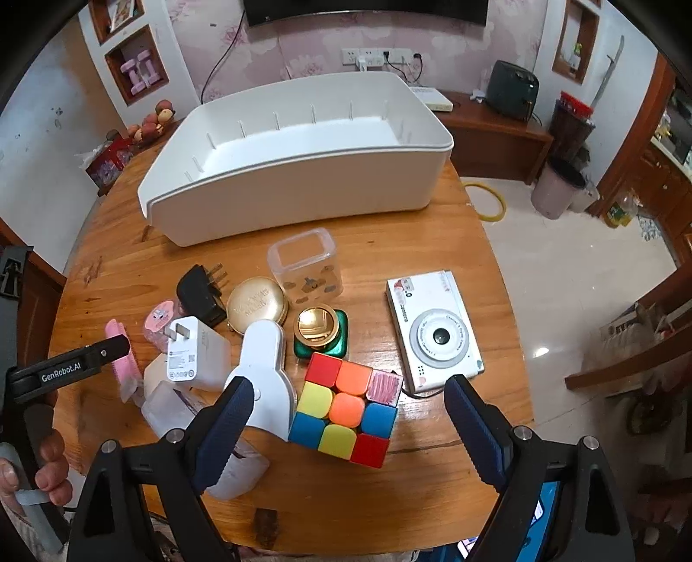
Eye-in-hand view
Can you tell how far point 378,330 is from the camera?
Roughly 20.9 cm.
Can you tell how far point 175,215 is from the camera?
Roughly 20.3 cm.
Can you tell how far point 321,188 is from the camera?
Roughly 21.3 cm.
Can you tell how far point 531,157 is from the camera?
Roughly 99.7 cm.
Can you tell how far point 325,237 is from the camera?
Roughly 17.7 cm.
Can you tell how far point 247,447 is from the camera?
Roughly 16.1 cm.
